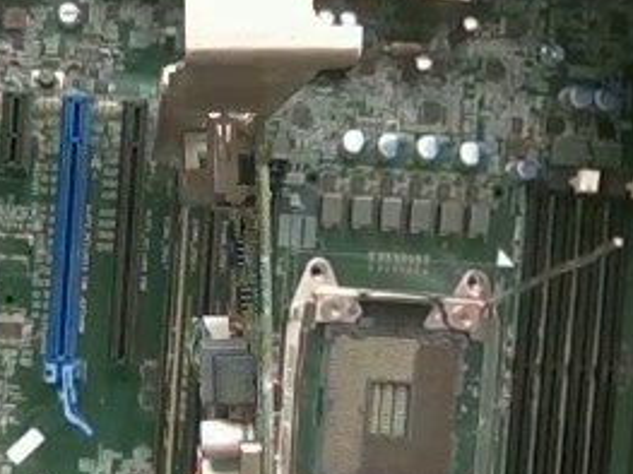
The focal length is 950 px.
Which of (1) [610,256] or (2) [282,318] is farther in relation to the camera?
(1) [610,256]

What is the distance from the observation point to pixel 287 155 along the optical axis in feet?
1.091

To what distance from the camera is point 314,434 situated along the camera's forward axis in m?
0.331

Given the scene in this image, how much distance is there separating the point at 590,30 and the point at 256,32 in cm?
26.6

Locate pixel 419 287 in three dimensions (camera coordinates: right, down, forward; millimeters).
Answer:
(35, 18, 343)

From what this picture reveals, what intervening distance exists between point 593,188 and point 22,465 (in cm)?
21.6

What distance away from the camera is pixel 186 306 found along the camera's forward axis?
324 millimetres

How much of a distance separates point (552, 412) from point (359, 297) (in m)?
0.081

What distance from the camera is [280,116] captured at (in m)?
0.336

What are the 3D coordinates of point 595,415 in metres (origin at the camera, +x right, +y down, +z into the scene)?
(0.098, 0.064, 0.352)

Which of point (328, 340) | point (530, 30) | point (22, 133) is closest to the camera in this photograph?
point (22, 133)

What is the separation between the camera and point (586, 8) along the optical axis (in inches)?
14.14

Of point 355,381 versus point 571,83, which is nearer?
point 355,381

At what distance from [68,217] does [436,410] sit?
0.145 metres

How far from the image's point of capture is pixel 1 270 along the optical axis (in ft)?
1.033

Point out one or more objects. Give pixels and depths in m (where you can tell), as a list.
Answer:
- gpu [220,419]
- processor socket [383,403]: 0.337 m

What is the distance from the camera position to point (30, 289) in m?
0.316

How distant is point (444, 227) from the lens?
34.0 centimetres
